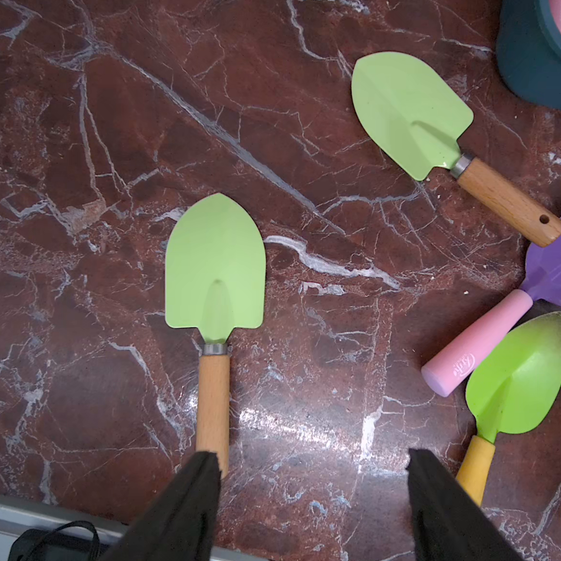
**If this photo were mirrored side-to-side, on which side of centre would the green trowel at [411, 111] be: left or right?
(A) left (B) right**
(A)

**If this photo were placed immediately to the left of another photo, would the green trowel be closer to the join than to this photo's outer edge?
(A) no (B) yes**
(B)

